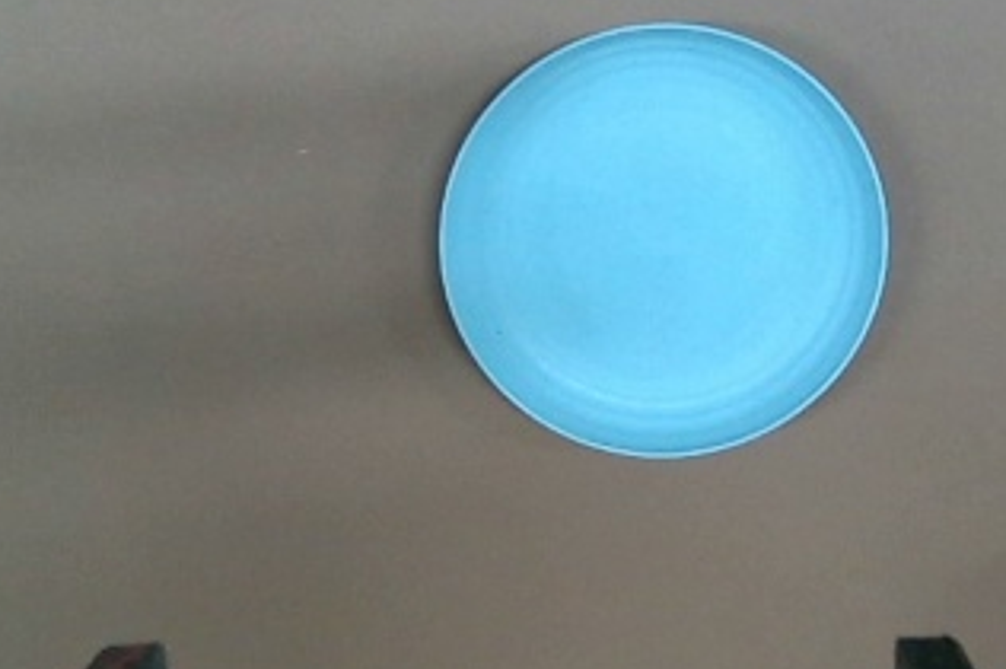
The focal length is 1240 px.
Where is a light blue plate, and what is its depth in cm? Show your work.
Position in the image: (666, 240)
Edges: (437, 240), (889, 240)
Size in the image = 889 - 437 = 452 px
Physical size ~ 20.5 cm
Depth = focal length * physical size / size in the image = 1240 * 20.5 / 452 = 56.2 cm
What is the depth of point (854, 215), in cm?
56.6
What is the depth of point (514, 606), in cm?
61.5
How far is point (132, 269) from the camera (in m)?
0.578
